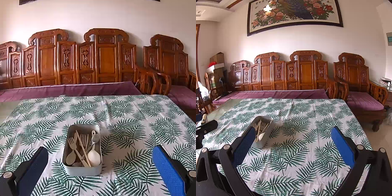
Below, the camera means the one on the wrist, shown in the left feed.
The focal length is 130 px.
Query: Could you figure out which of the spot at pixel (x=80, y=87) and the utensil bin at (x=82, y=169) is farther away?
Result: spot at pixel (x=80, y=87)
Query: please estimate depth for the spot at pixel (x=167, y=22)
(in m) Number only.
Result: 1.349
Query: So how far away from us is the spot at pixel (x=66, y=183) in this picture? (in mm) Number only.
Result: 321
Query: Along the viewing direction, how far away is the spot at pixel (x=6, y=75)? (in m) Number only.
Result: 1.433
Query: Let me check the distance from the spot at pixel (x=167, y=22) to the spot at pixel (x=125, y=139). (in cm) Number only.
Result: 168.4
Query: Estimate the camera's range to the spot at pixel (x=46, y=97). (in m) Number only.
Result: 1.168
